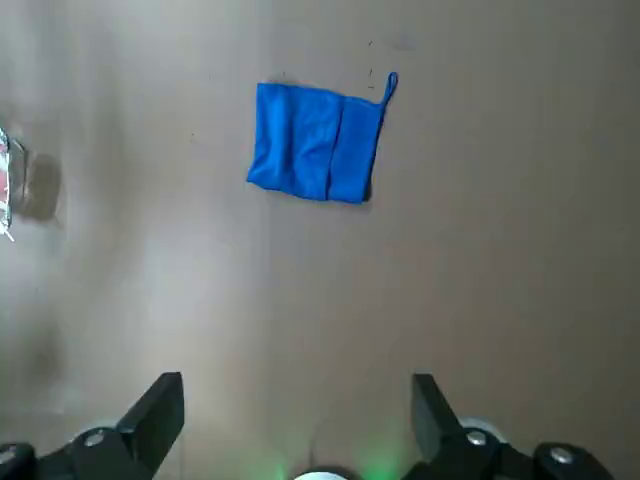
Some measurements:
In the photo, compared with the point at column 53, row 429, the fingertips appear higher.
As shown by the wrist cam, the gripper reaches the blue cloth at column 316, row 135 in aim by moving up.
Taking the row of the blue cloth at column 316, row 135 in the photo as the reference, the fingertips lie below it.
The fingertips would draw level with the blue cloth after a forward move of 40.5 cm.
